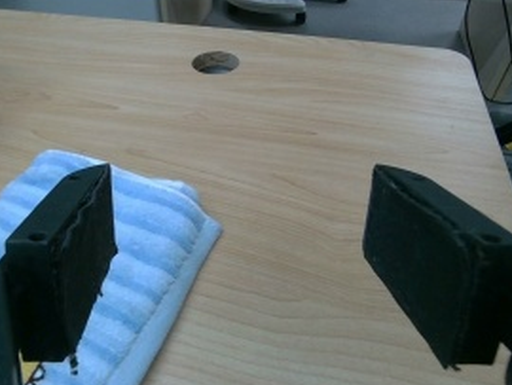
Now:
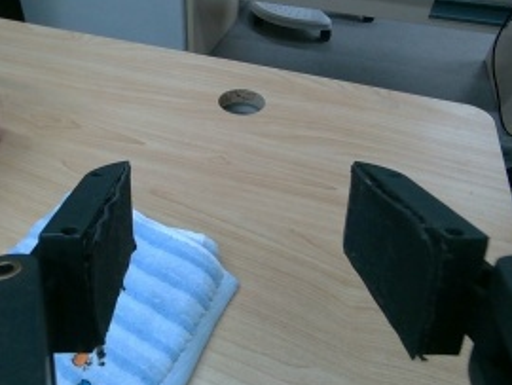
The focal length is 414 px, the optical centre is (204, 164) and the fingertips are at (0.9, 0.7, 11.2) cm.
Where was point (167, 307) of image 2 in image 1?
[147, 253]
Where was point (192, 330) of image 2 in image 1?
[174, 273]
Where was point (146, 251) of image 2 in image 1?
[123, 202]
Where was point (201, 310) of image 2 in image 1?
[184, 253]
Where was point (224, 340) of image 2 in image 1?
[210, 282]
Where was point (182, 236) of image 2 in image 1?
[160, 184]
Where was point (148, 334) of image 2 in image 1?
[128, 280]
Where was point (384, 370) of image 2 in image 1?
[376, 296]
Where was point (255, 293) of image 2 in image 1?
[239, 236]
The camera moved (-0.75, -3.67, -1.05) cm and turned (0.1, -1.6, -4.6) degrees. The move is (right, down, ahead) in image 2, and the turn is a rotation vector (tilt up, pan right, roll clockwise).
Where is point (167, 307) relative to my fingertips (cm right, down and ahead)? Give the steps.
Same point in image 1: (147, 253)
Lens distortion: small
Corrected for the turn = (147, 253) rotated by (-0.1, 1.6, 4.6) degrees = (152, 249)
Disparity in y = 249 - 307 = -58 px
Pixels from centre = 249 - 164 = 85 px
Depth = (focal length * move down - pixels from centre * move ahead) / disparity = (414 * (-3.67) - 85 * (-1.05)) / (-58) = (-1519.38 - (-89.25)) / (-58) = -1430.13 / (-58) = 24.7 cm
Right of the camera = (x - centre x) * depth / focal length = (167 - 204) * 24.7 / 414 = -2.2 cm
Down from the camera = (y - centre y) * depth / focal length = (307 - 164) * 24.7 / 414 = 8.5 cm
From the fingertips = (right, down, depth) - fingertips = (-2.2, 8.5, 24.7) - (0.9, 0.7, 11.2) = (-3.1, 7.8, 13.5) cm
Between the fingers? no
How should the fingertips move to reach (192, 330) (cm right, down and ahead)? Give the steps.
Same point in image 1: (174, 273)
Lens distortion: small
Corrected for the turn = (174, 273) rotated by (-0.1, 1.6, 4.6) degrees = (177, 271)
Disparity in y = 271 - 330 = -59 px
Pixels from centre = 271 - 164 = 107 px
Depth = (focal length * move down - pixels from centre * move ahead) / disparity = (414 * (-3.67) - 107 * (-1.05)) / (-59) = (-1519.38 - (-112.35)) / (-59) = -1407.03 / (-59) = 23.8 cm
Right of the camera = (x - centre x) * depth / focal length = (192 - 204) * 23.8 / 414 = -0.7 cm
Down from the camera = (y - centre y) * depth / focal length = (330 - 164) * 23.8 / 414 = 9.5 cm
From the fingertips = (right, down, depth) - fingertips = (-0.7, 9.5, 23.8) - (0.9, 0.7, 11.2) = (-1.6, 8.8, 12.6) cm
Between the fingers? no
